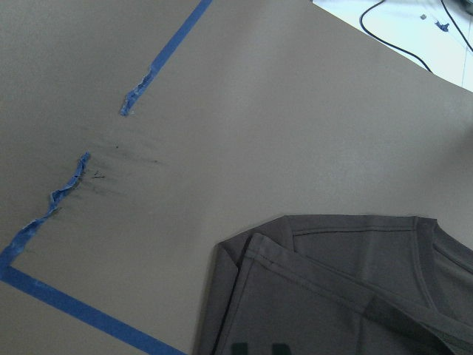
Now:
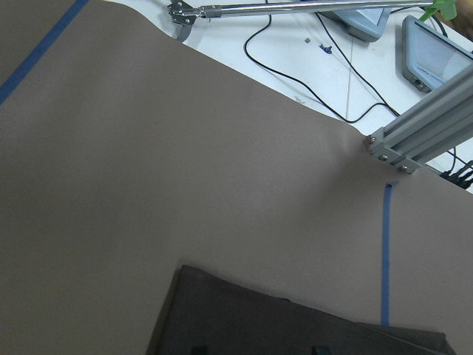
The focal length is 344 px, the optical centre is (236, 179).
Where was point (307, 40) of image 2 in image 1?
[423, 16]
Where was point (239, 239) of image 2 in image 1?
[367, 183]
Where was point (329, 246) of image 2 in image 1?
[452, 204]
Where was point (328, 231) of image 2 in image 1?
[451, 189]
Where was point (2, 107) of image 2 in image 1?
[178, 49]
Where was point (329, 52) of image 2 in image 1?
[446, 29]
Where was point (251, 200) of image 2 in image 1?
[378, 150]
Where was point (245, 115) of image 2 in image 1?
[374, 74]
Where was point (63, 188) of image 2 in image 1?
[224, 118]
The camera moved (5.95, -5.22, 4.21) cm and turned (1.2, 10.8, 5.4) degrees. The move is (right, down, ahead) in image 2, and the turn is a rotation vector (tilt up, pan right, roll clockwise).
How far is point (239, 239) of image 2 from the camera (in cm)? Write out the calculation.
Same point in image 1: (367, 183)
Lens distortion: small
With the camera's turn undone = (367, 183) rotated by (-1.2, -10.8, -5.4) degrees = (297, 181)
Disparity in x = 297 - 239 = 58 px
Pixels from centre = 297 - 236 = 61 px
Depth = (focal length * move right - pixels from centre * move ahead) / disparity = (344 * 5.95 - 61 * 4.21) / 58 = (2046.8 - 256.81) / 58 = 1789.99 / 58 = 30.9 cm
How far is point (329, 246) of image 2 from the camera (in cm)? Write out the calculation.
Same point in image 1: (452, 204)
Lens distortion: small
With the camera's turn undone = (452, 204) rotated by (-1.2, -10.8, -5.4) degrees = (372, 193)
Disparity in y = 193 - 246 = -53 px
Pixels from centre = 193 - 179 = 14 px
Depth = (focal length * move down - pixels from centre * move ahead) / disparity = (344 * (-5.22) - 14 * 4.21) / (-53) = (-1795.68 - 58.94) / (-53) = -1854.62 / (-53) = 35.0 cm
